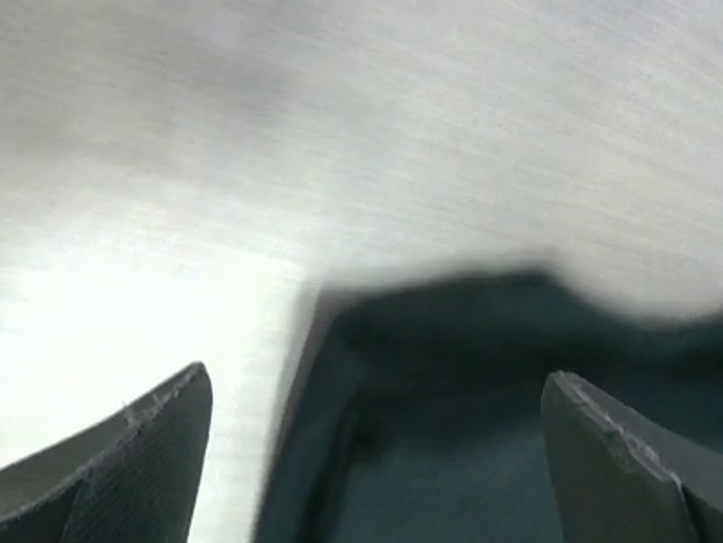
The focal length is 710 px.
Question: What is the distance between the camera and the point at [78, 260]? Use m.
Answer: 0.196 m

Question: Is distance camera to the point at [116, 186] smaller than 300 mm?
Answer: yep

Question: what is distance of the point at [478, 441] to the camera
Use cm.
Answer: 25.7 cm

